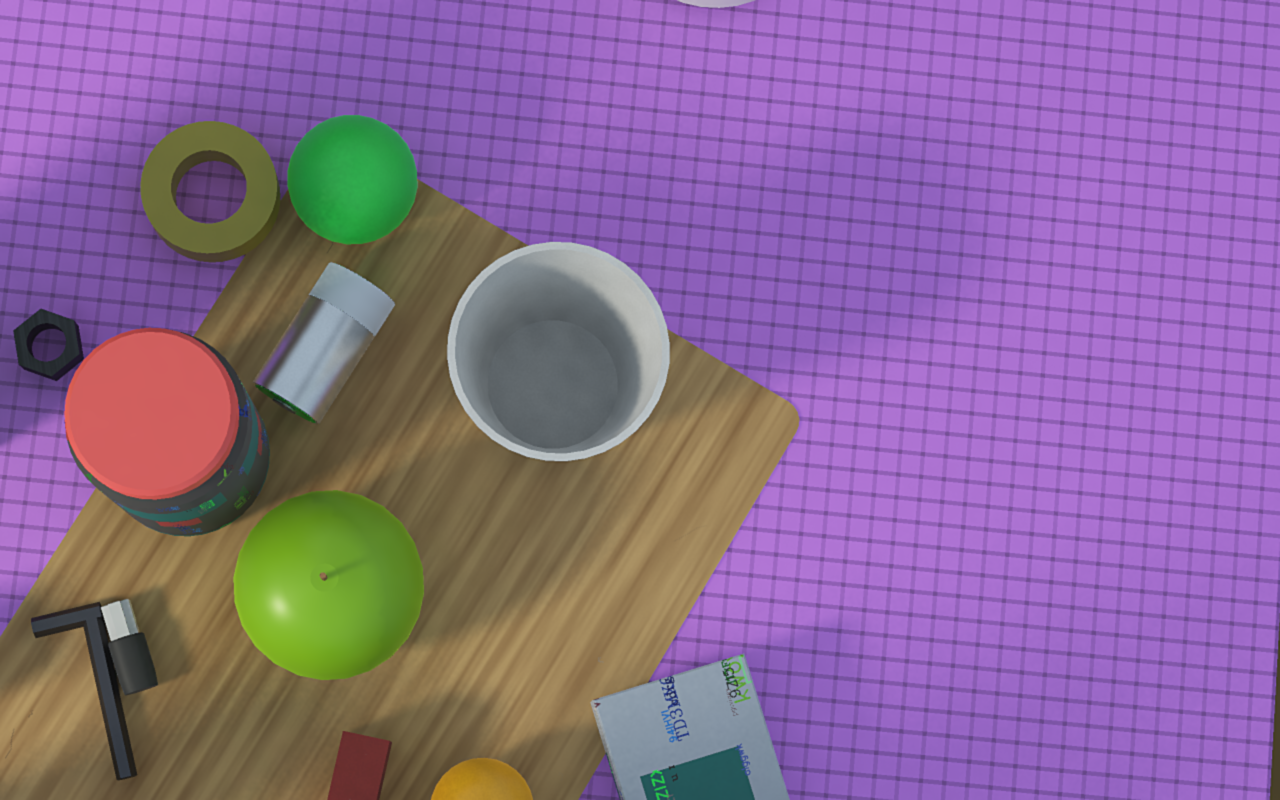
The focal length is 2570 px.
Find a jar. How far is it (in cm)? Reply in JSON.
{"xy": [167, 431], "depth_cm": 96.3}
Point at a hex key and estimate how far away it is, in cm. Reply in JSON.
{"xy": [101, 673], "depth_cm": 107.0}
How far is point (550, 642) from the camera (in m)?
1.091
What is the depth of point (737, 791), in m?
1.058
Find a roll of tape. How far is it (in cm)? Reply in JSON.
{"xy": [192, 153], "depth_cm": 109.4}
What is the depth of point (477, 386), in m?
1.071
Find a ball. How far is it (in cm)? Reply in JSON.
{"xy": [352, 179], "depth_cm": 106.1}
